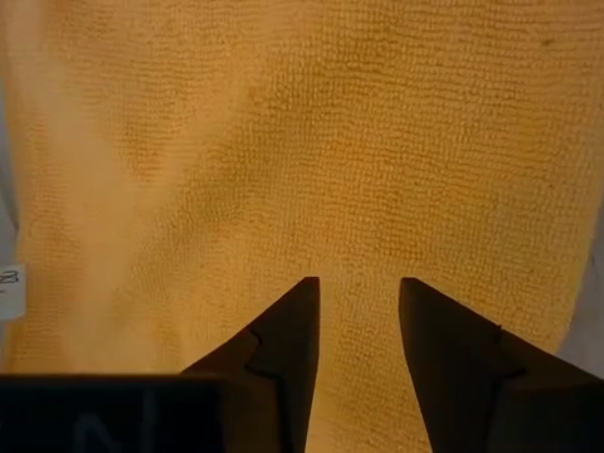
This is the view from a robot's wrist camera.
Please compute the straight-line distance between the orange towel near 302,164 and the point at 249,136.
0.8 in.

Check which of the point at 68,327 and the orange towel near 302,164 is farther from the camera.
The point at 68,327.

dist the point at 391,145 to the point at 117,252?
4.4 in.

